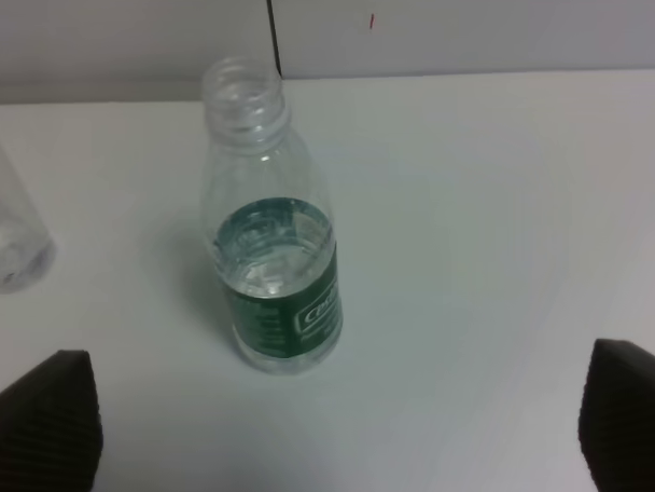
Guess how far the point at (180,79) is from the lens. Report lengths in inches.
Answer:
20.4 in.
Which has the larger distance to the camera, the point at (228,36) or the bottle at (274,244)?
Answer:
The point at (228,36).
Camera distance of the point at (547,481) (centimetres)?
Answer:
30.3 cm.
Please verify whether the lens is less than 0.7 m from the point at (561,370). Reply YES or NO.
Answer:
YES.
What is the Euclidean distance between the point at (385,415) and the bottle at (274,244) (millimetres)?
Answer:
114 mm.
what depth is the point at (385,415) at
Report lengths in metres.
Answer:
0.328 m.
